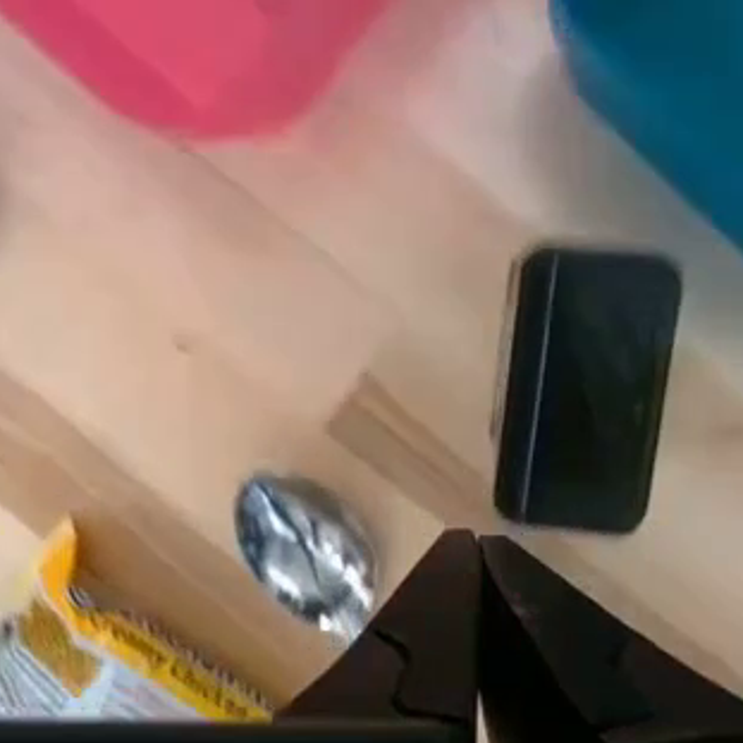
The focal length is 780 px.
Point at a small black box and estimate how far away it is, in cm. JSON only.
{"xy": [591, 388], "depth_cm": 15.6}
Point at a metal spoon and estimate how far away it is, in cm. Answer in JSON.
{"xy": [306, 548], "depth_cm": 24.1}
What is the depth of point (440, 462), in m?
0.245
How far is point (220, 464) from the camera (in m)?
0.252
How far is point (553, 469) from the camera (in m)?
0.160
